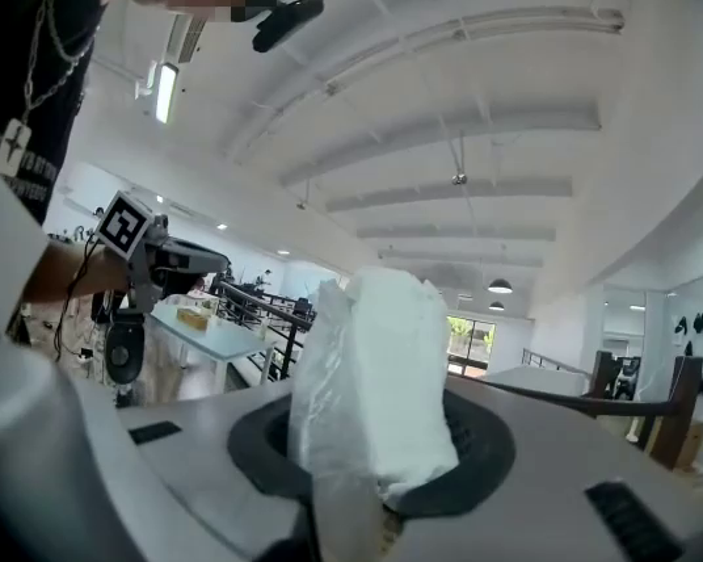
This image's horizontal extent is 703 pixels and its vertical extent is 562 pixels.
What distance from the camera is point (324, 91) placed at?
5.722 ft

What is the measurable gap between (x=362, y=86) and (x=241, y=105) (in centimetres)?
179.6

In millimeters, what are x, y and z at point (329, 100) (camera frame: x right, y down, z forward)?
(-320, -2113, 1839)

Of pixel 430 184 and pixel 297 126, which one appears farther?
pixel 430 184

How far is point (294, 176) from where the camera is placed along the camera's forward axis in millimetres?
4024

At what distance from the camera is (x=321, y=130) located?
262.4 centimetres

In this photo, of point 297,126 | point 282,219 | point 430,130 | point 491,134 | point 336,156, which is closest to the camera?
point 491,134

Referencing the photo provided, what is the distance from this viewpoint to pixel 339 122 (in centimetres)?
241.0

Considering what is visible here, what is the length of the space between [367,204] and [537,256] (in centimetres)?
495.9

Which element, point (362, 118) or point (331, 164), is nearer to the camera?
point (362, 118)

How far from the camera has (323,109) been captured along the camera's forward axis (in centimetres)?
219.8

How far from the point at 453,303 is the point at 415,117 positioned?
6.460 m

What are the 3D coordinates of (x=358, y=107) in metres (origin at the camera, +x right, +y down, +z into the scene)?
(0.031, -2.260, 2.063)

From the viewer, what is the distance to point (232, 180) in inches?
164.01

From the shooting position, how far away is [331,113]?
2.253 m

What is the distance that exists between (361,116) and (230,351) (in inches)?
117.40

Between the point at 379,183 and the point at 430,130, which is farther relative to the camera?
the point at 379,183

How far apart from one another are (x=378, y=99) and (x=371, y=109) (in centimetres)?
20.1

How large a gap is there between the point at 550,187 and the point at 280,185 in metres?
5.609

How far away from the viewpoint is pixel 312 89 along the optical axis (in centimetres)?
168.3

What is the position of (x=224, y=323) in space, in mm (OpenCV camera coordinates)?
(-1338, 458, 1952)

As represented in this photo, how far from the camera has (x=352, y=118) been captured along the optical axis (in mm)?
2291

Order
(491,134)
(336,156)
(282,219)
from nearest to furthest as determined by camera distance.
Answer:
(491,134)
(336,156)
(282,219)
